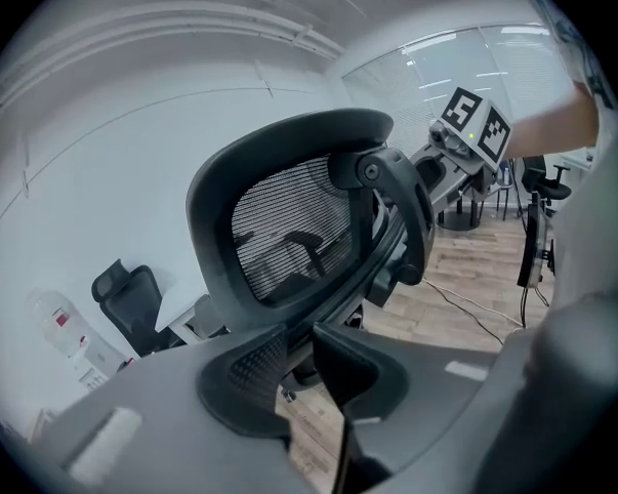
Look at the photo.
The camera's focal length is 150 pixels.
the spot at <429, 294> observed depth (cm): 99.9
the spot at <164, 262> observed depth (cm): 87.5
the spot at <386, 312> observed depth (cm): 104.9
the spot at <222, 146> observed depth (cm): 110.3
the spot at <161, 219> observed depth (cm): 84.5
